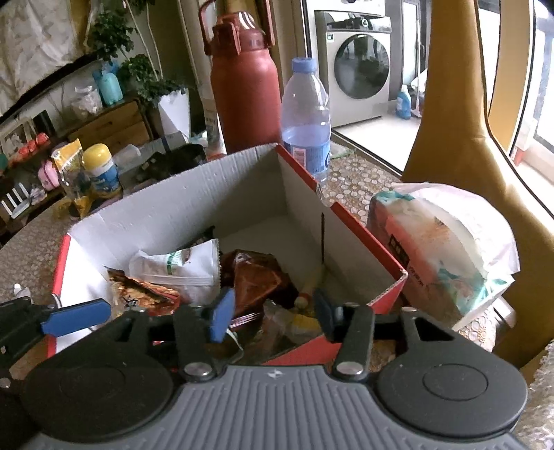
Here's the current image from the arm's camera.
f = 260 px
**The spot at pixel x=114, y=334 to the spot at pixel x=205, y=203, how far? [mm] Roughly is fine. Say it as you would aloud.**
two hundred thirty-eight millimetres

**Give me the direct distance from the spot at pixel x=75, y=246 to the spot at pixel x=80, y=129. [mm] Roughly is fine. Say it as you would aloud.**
one thousand four hundred thirty-three millimetres

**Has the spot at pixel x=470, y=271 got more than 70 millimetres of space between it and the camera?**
yes

